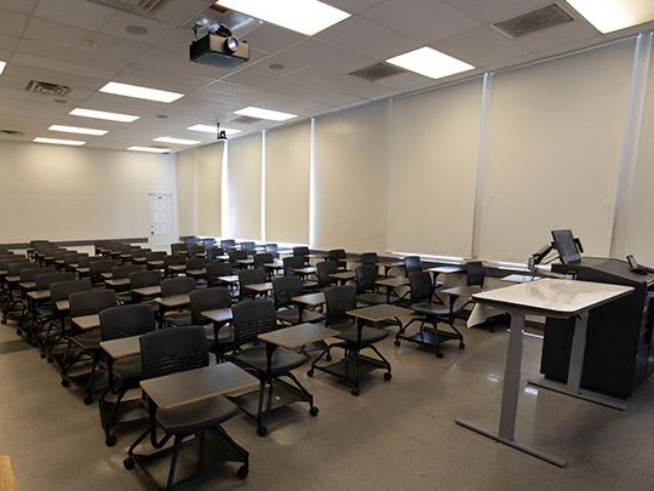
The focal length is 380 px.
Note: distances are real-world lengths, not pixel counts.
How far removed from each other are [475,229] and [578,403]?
3246 millimetres

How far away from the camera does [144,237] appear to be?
41.9 feet

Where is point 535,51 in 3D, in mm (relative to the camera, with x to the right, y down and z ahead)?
(2665, -2507, 5254)

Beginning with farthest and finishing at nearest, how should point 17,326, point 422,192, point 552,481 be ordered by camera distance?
point 422,192 → point 17,326 → point 552,481

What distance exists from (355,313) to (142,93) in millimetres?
5326

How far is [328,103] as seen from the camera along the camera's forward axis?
24.2 feet

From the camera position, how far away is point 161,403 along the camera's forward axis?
1.98 m

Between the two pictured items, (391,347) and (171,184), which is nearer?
(391,347)

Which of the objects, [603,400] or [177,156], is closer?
[603,400]

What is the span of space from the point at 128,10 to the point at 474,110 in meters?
5.12

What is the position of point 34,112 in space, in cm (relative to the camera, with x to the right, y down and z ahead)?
(-591, -269, 710)

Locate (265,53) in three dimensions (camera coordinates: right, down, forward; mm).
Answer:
(-802, -2454, 4832)

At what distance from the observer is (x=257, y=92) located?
6.43m

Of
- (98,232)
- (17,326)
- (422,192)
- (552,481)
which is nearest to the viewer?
(552,481)

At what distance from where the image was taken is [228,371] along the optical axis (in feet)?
8.02

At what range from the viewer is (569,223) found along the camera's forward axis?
5.63 meters

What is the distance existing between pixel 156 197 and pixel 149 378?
11.9m

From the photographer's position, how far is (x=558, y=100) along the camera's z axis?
221 inches

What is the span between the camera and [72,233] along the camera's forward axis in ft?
36.7

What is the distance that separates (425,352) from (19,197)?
38.6ft

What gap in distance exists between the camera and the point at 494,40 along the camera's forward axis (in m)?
4.79

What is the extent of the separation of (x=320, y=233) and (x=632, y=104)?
550cm
